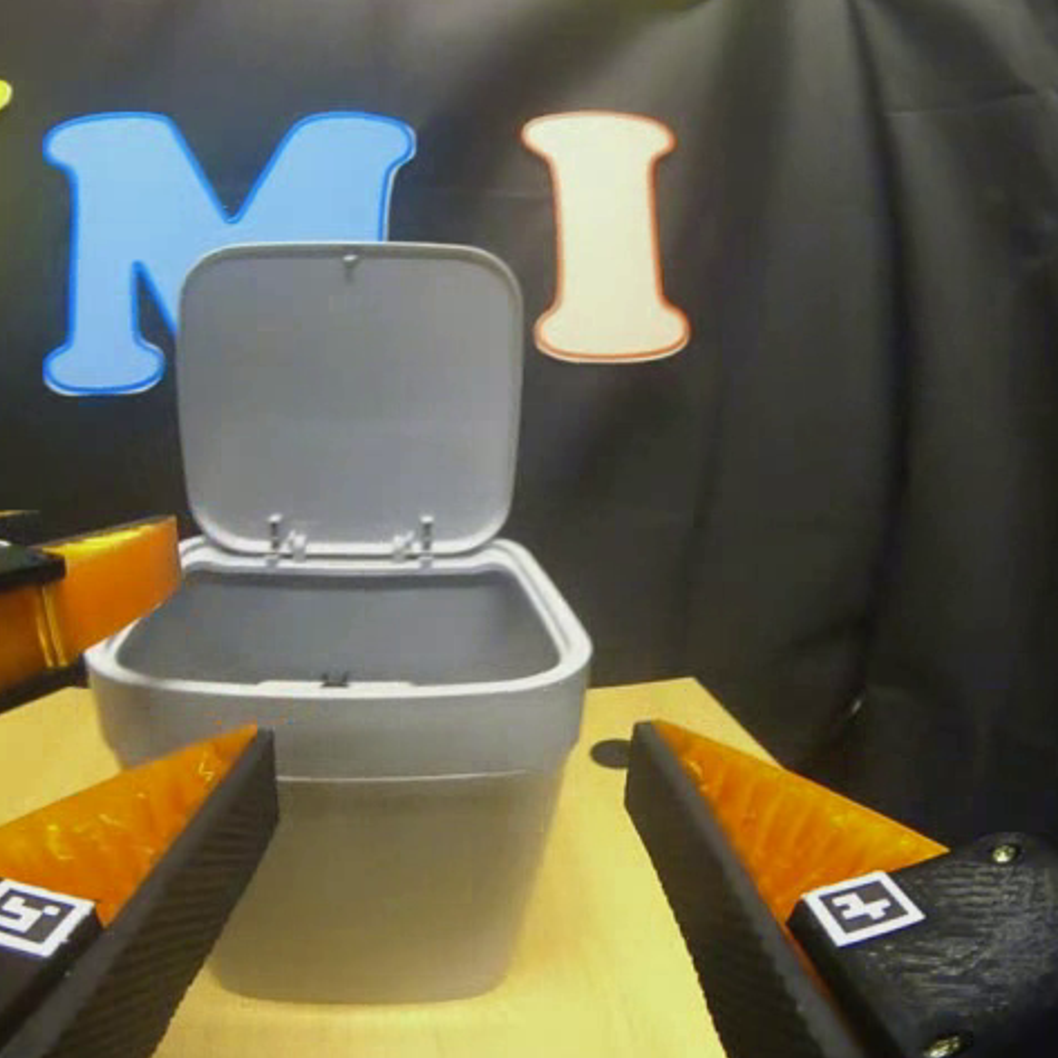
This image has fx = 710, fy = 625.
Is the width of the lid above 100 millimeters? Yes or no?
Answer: Yes
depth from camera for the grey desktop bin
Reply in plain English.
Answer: The distance between the lens and the grey desktop bin is 432 millimeters.
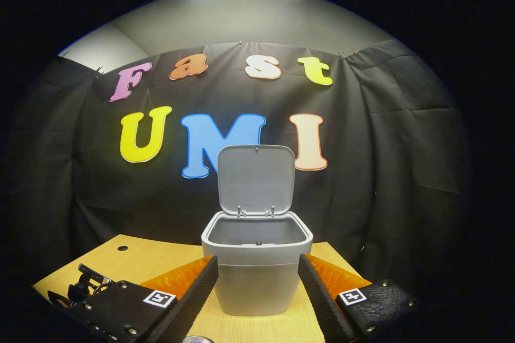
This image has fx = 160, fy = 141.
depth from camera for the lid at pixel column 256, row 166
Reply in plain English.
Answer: The distance between the lens and the lid at pixel column 256, row 166 is 401 millimeters.
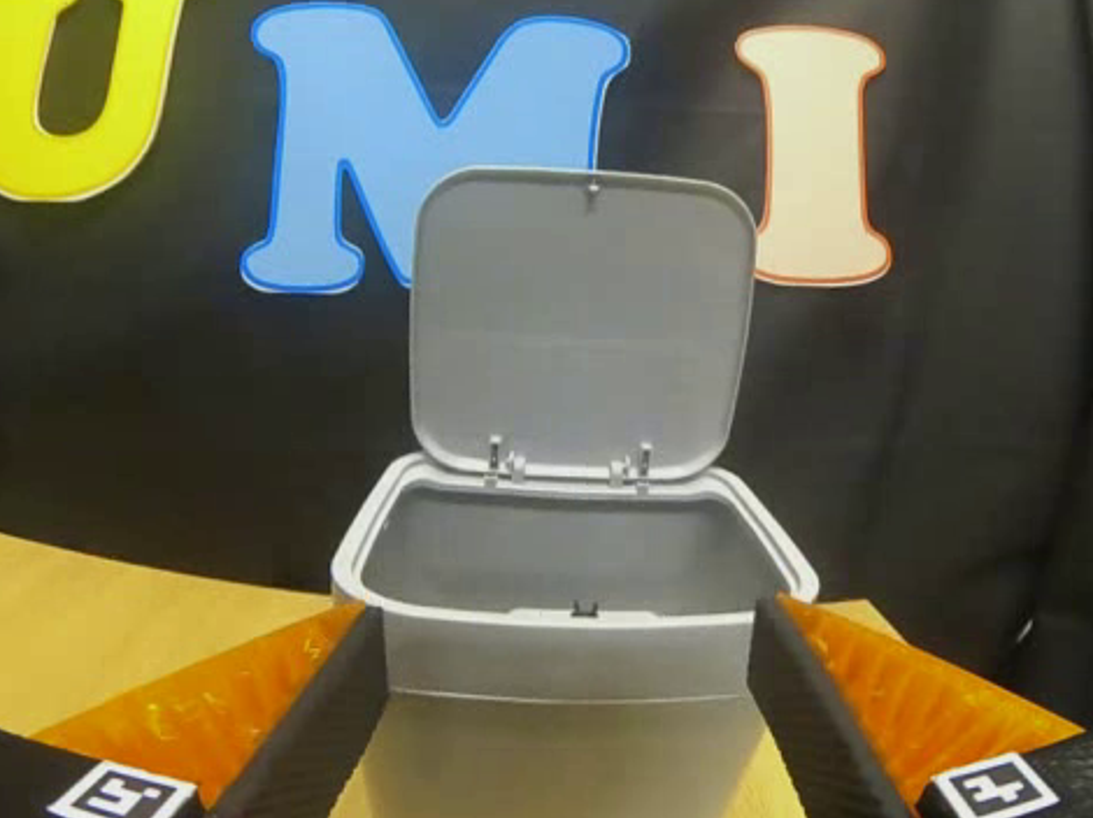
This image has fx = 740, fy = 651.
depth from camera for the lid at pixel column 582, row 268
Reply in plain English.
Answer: The distance between the lens and the lid at pixel column 582, row 268 is 414 millimeters.
